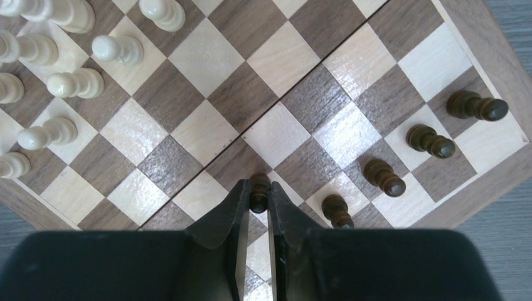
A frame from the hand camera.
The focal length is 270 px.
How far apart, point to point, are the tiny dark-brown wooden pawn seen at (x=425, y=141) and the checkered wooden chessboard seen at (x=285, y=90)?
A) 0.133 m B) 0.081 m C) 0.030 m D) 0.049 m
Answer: B) 0.081 m
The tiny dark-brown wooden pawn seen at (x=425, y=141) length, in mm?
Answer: 26 mm
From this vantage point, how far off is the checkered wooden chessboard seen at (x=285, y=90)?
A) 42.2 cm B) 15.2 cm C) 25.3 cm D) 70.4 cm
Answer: B) 15.2 cm
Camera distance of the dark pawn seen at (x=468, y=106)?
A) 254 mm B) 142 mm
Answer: B) 142 mm
